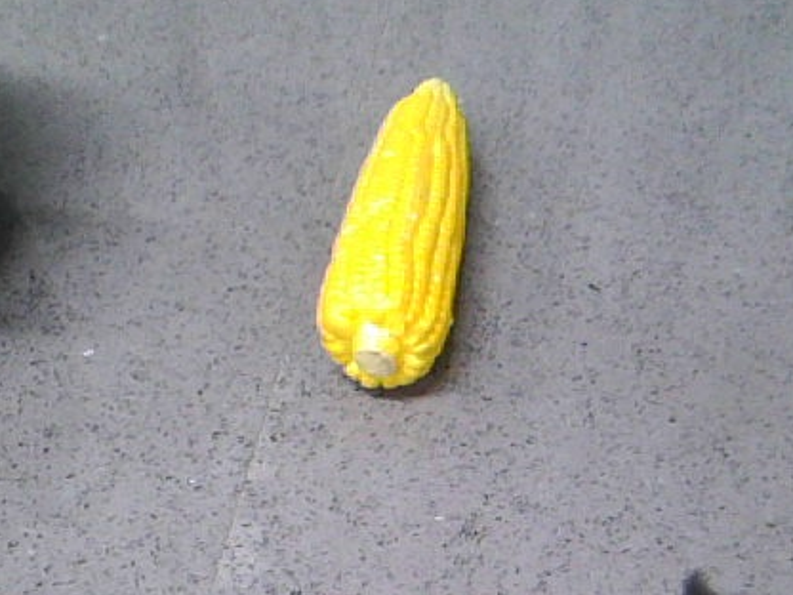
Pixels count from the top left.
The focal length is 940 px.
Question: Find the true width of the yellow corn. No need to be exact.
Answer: 2 in.

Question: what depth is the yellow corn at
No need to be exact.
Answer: 13 in.

